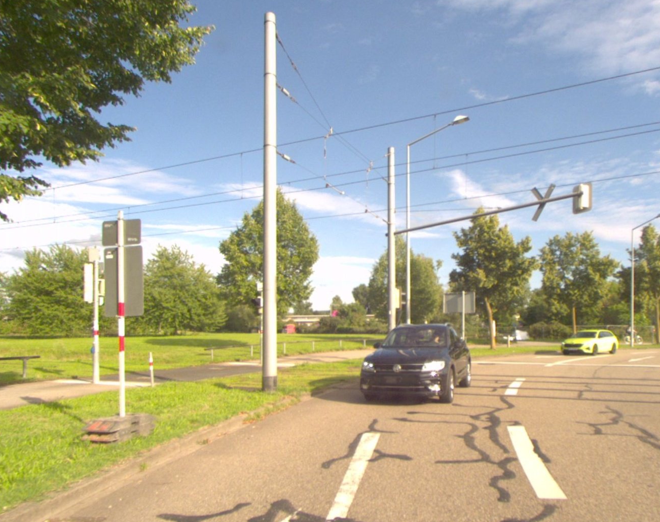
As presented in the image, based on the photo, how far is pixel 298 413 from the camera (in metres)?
8.89

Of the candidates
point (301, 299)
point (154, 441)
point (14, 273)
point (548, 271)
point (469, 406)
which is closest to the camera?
point (154, 441)

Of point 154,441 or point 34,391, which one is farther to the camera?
point 34,391

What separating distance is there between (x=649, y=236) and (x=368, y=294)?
24.9m

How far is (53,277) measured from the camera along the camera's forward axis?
4675 centimetres

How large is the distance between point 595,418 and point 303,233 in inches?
834

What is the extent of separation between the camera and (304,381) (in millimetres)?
14389

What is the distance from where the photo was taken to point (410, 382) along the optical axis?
9139 mm

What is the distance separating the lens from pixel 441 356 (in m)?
9.40

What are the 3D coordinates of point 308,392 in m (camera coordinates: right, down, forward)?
(-0.50, 3.31, 11.40)

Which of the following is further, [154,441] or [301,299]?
[301,299]

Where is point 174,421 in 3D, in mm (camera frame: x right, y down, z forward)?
(-2578, 2703, 7749)

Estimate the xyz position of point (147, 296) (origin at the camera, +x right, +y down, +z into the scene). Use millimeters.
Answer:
(-17637, 3705, 47572)

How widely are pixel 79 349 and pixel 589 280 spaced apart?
35.1m

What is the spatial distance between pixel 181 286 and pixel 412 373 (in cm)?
4499

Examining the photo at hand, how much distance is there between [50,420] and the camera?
8367 mm

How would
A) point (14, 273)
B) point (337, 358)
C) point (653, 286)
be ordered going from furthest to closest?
1. point (14, 273)
2. point (653, 286)
3. point (337, 358)

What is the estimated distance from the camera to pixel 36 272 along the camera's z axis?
4508cm

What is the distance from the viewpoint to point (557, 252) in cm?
3620

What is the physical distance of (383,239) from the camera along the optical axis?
17.6 metres

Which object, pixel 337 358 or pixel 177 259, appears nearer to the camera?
pixel 337 358

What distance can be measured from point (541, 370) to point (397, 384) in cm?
983

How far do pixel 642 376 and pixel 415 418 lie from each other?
32.6 ft
